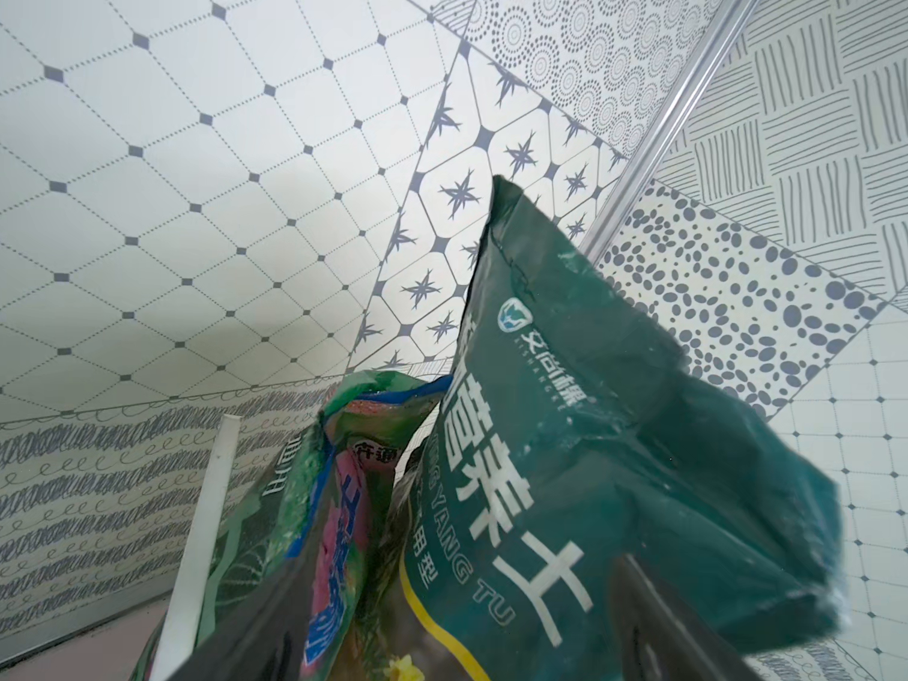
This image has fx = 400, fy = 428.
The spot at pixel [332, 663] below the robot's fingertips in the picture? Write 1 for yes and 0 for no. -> 1
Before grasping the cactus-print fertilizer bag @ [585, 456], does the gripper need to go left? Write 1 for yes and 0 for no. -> 0
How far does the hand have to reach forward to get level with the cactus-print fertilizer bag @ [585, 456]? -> 4.7 centimeters
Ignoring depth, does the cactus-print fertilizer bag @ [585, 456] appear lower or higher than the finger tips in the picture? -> higher
